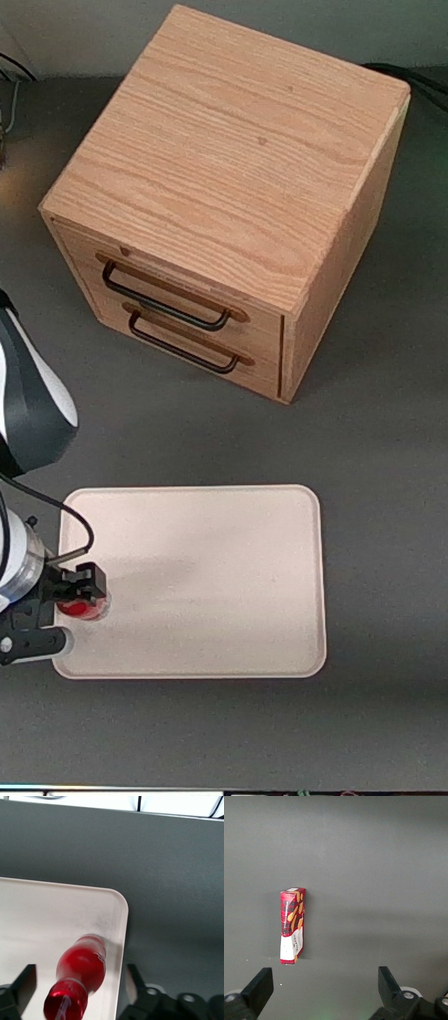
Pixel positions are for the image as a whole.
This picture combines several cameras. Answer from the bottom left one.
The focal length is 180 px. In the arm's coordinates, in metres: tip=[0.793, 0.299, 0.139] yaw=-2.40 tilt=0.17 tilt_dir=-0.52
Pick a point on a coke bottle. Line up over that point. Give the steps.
Coke bottle: pixel (81, 976)
Going straight down, the gripper lands at: (79, 969)
Error right in the picture ~ 0.002 m
Error up in the picture ~ -0.005 m
Picture right, in the arm's axes = (cos(yaw), sin(yaw)) = (cos(-2.40), sin(-2.40)) = (-0.737, -0.675)
Picture up, in the arm's axes = (-sin(yaw), cos(yaw)) = (0.675, -0.737)
Move = error right * picture right + error up * picture up = 0.002 * (-0.737, -0.675) + (-0.005) * (0.675, -0.737) = (-0.005, 0.002) m
Goal = tip + move = (0.793, 0.299) + (-0.005, 0.002) = (0.788, 0.301) m
Length of the move = sqrt((-0.005)**2 + 0.002**2) = 0.005 m
Already lined up (within 0.02 m)? 0.005 < 0.02, so yes
